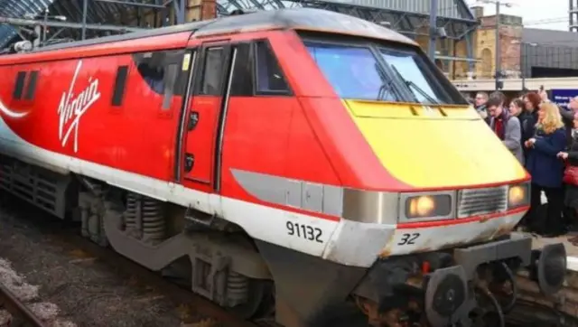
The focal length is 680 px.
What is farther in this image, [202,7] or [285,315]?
[202,7]

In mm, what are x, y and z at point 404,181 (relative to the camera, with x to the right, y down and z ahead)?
(778, 119, 4578)

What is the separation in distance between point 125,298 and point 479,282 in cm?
384

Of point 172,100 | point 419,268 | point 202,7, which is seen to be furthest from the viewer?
point 202,7

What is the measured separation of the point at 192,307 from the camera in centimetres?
695

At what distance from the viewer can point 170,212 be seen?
693cm

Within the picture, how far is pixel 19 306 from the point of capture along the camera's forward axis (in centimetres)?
668

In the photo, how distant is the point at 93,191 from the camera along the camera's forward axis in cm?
796

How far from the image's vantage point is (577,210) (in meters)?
7.67

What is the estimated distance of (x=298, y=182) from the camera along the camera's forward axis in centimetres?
483

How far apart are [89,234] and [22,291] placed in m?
1.20

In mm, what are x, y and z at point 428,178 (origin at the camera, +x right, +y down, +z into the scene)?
(972, 104, 4723)

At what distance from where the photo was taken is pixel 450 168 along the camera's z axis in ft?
16.2

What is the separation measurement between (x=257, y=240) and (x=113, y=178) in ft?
8.18

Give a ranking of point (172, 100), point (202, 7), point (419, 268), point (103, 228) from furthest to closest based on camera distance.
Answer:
point (202, 7)
point (103, 228)
point (172, 100)
point (419, 268)

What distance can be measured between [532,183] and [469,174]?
3431 millimetres

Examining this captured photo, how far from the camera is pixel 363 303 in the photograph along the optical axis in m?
4.94

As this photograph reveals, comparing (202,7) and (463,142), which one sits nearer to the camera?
(463,142)

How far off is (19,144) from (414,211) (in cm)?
761

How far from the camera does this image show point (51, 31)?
2792 centimetres

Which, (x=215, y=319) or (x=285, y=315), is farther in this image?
(x=215, y=319)

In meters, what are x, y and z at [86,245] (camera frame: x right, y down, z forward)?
(-2.83, 1.14, 9.48)

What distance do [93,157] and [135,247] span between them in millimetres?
1283
